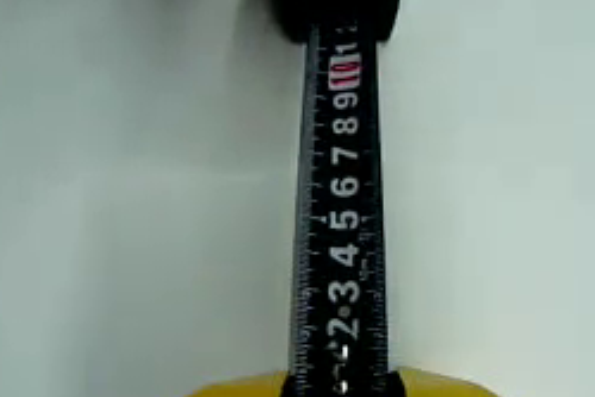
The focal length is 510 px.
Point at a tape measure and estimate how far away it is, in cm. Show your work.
Pixel: (341, 231)
Edge pixels: (298, 216), (381, 216)
Apparent size = 381 - 298 = 83 px
True size: about 2.1 cm
Depth = focal length * true size / apparent size = 510 * 2.1 / 83 = 12.9 cm
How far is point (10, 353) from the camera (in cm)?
13.9
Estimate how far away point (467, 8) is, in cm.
18.2
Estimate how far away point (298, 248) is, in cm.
12.7
